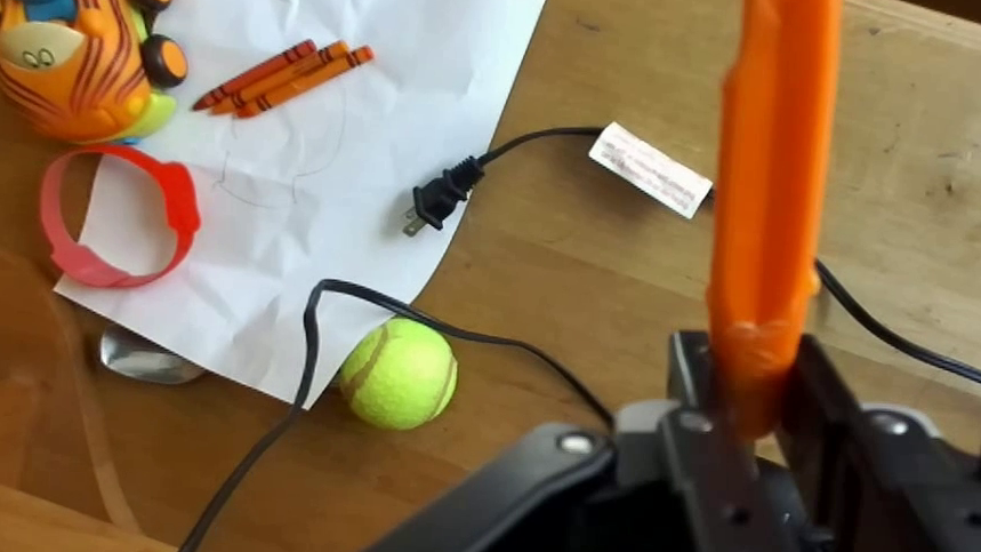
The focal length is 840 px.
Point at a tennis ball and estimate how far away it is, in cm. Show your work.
Location: (400, 370)
Opposite edges: (360, 417), (441, 336)
Size in pixels = √((441 − 360)² + (417 − 336)²) = 115 px
True size ≈ 6.2 cm
Depth = focal length × true size ÷ size in pixels = 840 × 6.2 ÷ 115 = 45.3 cm
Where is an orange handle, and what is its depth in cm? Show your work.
Location: (780, 85)
Opposite edges: (721, 156), (826, 166)
Size in pixels = √((826 − 721)² + (166 − 156)²) = 105 px
True size ≈ 1.7 cm
Depth = focal length × true size ÷ size in pixels = 840 × 1.7 ÷ 105 = 13.6 cm
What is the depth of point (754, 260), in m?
0.143
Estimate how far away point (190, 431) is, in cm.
52.9
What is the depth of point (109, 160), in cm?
50.3
